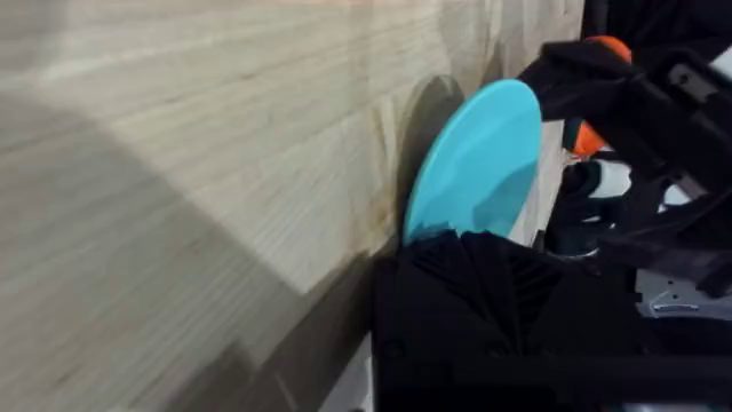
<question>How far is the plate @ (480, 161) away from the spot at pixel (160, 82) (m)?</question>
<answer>0.156 meters</answer>
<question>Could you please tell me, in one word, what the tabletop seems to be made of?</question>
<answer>Wood</answer>
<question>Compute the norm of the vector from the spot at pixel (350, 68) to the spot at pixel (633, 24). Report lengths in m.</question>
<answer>1.219 meters</answer>
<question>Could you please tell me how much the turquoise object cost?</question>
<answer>I'm sorry, but I can't tell its price from the photo.</answer>
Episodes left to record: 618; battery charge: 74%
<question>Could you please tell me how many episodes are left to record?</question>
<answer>There are 618 episodes left to record.</answer>
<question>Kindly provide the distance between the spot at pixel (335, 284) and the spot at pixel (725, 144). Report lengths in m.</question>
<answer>0.231 meters</answer>
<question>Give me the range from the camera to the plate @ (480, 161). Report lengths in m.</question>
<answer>0.201 meters</answer>
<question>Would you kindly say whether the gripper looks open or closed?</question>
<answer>It looks open.</answer>
